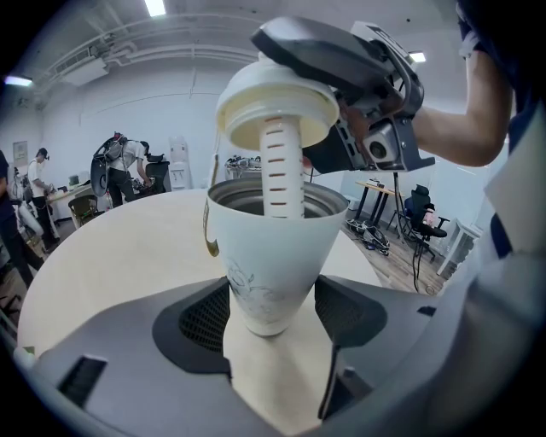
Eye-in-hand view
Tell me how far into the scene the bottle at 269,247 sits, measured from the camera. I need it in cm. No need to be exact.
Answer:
About 5 cm
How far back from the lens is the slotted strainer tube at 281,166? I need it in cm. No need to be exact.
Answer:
About 6 cm
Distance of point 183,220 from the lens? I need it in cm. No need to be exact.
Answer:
About 36 cm
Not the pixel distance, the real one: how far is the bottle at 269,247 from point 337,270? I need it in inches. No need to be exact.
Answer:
About 9 in
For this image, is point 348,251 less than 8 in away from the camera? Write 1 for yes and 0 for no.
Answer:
0
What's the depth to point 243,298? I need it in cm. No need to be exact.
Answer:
About 8 cm
